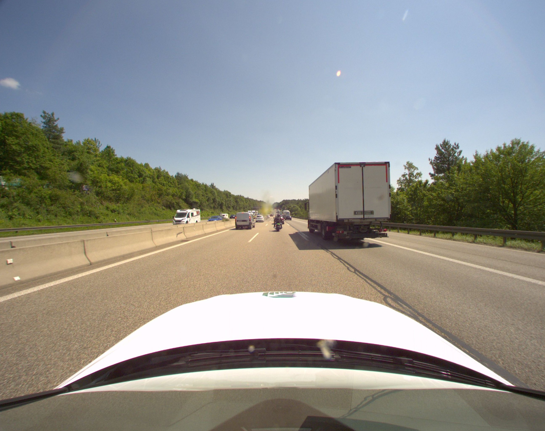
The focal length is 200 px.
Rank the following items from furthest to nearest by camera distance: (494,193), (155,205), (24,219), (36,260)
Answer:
1. (155,205)
2. (24,219)
3. (494,193)
4. (36,260)

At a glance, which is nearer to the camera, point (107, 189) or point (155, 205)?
point (107, 189)

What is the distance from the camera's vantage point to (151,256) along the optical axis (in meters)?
7.96

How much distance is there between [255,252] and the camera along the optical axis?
8.40 meters

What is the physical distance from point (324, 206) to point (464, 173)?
42.1ft

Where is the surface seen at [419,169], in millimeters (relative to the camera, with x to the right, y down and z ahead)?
(23734, -7319, 33874)

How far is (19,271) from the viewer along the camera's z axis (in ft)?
15.9

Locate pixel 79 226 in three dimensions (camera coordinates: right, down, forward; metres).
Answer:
(-25.38, 1.59, 26.32)

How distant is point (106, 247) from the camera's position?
7297mm

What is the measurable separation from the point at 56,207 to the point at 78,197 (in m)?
6.61

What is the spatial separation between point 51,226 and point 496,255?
135ft

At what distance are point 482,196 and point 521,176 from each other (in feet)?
7.71

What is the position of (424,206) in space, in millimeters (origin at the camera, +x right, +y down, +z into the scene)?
(18594, -919, 25573)

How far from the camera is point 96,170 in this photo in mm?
44204

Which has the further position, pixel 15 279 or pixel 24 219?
pixel 24 219

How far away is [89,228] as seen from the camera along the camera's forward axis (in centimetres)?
2759

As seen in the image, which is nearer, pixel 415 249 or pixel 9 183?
pixel 415 249

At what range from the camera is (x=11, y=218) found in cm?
2441

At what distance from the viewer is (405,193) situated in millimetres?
31295

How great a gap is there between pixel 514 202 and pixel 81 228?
44313 mm

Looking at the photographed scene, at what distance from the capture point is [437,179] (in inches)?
774

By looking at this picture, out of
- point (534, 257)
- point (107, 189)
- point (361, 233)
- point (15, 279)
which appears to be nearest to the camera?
point (15, 279)

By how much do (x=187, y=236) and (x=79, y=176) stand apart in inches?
1605
